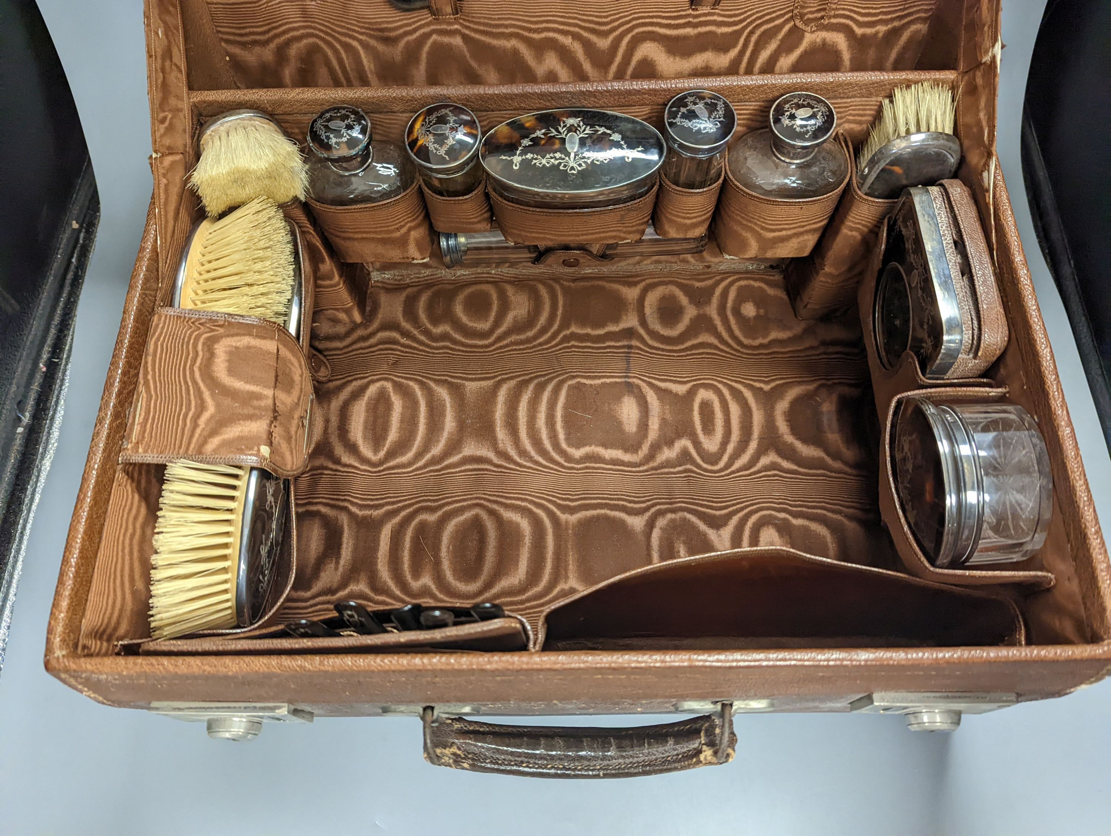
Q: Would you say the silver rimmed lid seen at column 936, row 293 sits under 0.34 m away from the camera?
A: no
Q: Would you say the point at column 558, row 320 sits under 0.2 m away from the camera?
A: no
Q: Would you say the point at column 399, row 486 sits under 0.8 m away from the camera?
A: yes
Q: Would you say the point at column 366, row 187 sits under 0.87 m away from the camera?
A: yes
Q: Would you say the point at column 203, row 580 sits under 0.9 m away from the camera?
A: yes
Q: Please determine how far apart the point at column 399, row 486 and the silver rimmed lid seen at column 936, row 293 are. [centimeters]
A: 29.5 cm
